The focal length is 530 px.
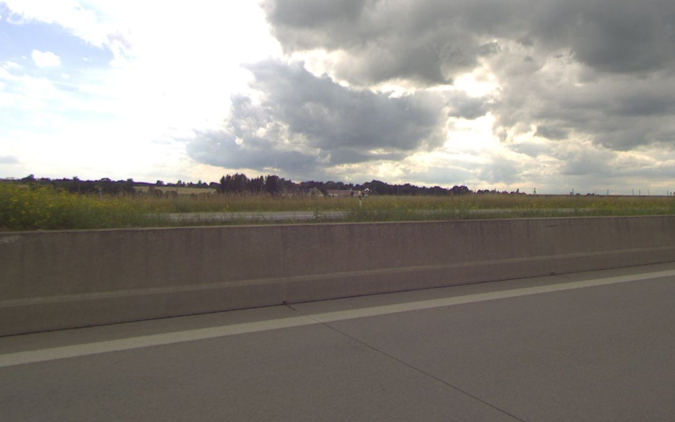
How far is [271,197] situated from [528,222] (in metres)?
23.7

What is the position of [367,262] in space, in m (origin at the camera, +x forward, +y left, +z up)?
(7.11, -0.39, -0.66)

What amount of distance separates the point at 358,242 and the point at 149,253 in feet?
8.94

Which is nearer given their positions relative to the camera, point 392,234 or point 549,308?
point 549,308

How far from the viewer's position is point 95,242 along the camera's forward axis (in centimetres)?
531

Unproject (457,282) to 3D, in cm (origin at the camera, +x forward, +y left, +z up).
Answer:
(768, -172, -97)

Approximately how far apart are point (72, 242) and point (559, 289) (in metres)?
6.17

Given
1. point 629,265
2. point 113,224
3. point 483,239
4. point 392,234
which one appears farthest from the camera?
point 629,265

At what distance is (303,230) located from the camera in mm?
6598

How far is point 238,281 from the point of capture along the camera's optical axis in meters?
6.04

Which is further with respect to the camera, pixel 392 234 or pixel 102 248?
pixel 392 234

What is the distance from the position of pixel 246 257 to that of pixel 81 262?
178 cm

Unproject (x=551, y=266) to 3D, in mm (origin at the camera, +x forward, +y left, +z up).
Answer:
(9085, -3601, -885)

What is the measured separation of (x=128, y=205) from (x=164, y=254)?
136 centimetres

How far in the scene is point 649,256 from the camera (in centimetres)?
1067

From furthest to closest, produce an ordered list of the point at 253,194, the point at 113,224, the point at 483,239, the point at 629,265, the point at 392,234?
the point at 253,194 → the point at 629,265 → the point at 483,239 → the point at 392,234 → the point at 113,224

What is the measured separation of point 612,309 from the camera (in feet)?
20.8

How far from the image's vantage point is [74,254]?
17.1 ft

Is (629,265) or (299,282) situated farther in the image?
(629,265)

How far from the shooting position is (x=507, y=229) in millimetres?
8647

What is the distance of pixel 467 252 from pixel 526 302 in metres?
1.59

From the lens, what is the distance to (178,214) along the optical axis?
25.4ft

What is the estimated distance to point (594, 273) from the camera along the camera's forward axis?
8925 millimetres
